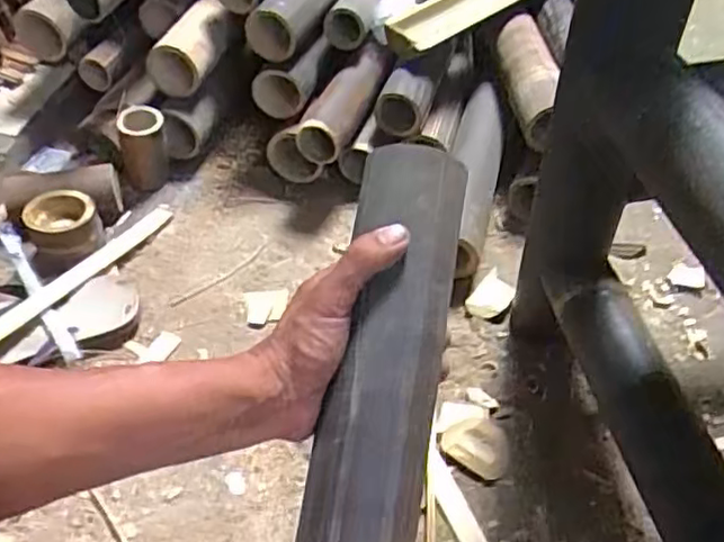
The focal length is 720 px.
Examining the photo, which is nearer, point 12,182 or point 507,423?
point 507,423

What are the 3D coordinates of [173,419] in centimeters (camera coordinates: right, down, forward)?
(-10.0, 7.9, 38.0)

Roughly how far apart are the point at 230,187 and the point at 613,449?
0.548m

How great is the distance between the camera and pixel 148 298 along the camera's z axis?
792 mm

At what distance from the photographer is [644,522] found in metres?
0.620

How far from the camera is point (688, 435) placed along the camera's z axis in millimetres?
643

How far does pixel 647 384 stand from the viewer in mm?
656

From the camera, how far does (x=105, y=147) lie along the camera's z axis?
35.89 inches

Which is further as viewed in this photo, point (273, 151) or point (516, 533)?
point (273, 151)

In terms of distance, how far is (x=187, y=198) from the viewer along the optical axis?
900 millimetres

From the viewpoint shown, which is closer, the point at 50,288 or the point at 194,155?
the point at 50,288

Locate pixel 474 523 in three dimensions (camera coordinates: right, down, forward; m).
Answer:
(0.098, 0.219, 0.622)

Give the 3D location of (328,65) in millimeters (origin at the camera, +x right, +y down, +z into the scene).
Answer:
(-43, -261, 911)

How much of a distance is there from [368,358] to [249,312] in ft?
1.256

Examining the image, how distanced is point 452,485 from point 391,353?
0.282m

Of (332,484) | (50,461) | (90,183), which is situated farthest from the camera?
(90,183)

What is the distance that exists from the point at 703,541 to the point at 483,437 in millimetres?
198

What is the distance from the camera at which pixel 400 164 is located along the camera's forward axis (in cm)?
44.9

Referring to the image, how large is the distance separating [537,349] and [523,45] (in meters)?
0.407

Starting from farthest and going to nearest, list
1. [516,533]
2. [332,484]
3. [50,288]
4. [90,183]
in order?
[90,183], [50,288], [516,533], [332,484]

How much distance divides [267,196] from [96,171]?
20.7 centimetres

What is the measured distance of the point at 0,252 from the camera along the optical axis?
0.819 m

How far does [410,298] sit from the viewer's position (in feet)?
1.376
